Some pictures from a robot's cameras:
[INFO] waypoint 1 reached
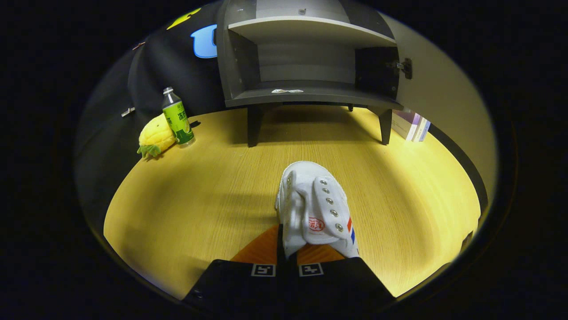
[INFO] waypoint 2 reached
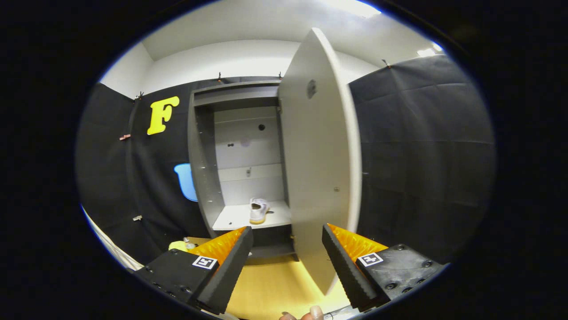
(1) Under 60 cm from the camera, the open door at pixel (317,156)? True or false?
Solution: True.
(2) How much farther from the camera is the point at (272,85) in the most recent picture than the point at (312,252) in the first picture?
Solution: 39.4 cm.
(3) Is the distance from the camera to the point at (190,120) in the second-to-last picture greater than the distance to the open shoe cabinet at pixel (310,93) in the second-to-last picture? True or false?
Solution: True.
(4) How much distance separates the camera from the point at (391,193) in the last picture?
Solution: 66.6 cm.
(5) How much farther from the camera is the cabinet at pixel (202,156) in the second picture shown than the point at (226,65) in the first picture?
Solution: 35.3 cm.
